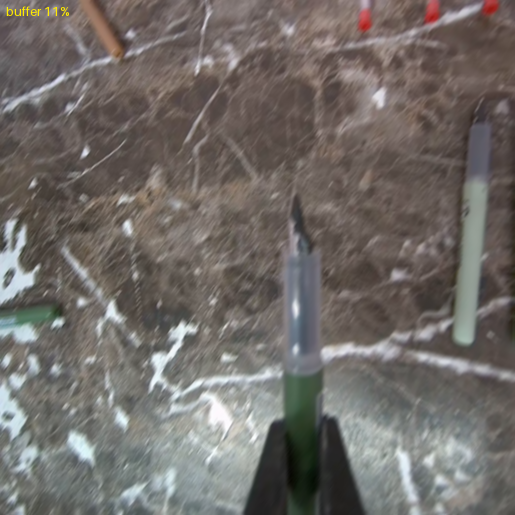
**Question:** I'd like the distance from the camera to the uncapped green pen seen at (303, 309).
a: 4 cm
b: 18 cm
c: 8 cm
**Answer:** c

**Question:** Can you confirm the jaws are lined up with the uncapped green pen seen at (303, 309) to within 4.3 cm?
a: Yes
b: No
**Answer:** a

